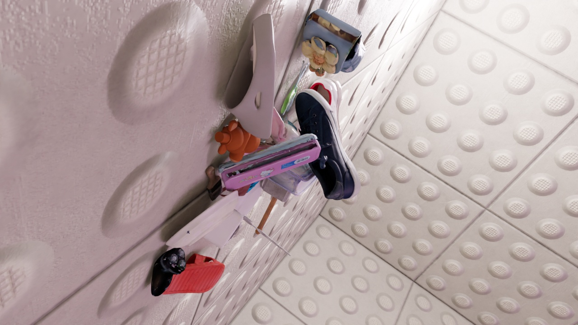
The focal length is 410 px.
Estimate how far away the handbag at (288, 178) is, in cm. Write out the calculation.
Edge pixels: (257, 150), (314, 179)
Physical size across the view: about 16.2 cm
Apparent size = sqrt((314 - 257)^2 + (179 - 150)^2) = 64 px
Distance from the camera = focal length * physical size / apparent size = 410 * 16.2 / 64 = 103.8 cm
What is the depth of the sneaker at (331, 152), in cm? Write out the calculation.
Edge pixels: (304, 90), (345, 199)
Physical size across the view: about 27.6 cm
Apparent size = sqrt((345 - 304)^2 + (199 - 90)^2) = 116 px
Distance from the camera = focal length * physical size / apparent size = 410 * 27.6 / 116 = 97.6 cm
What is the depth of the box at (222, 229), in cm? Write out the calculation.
Edge pixels: (210, 242), (241, 215)
Physical size across the view: about 10.0 cm
Apparent size = sqrt((241 - 210)^2 + (242 - 215)^2) = 41 px
Distance from the camera = focal length * physical size / apparent size = 410 * 10.0 / 41 = 100.0 cm
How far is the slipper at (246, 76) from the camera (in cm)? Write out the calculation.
Edge pixels: (267, 13), (257, 137)
Physical size across the view: about 19.8 cm
Apparent size = sqrt((267 - 257)^2 + (137 - 13)^2) = 124 px
Distance from the camera = focal length * physical size / apparent size = 410 * 19.8 / 124 = 65.5 cm
